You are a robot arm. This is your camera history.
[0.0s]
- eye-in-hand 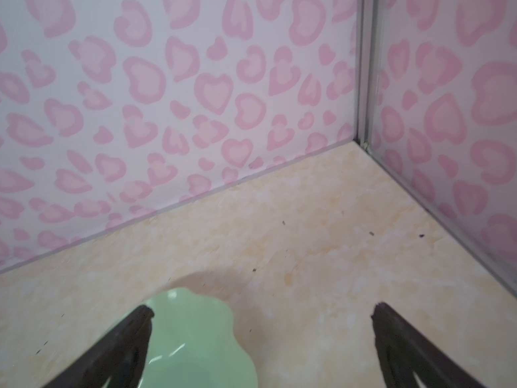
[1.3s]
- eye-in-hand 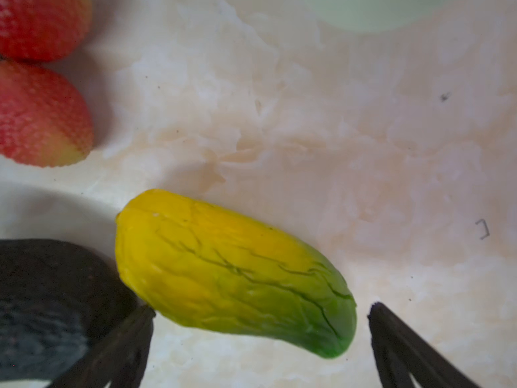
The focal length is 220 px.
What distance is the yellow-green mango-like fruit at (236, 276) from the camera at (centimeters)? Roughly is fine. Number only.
9
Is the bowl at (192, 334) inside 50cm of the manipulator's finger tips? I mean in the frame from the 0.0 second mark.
yes
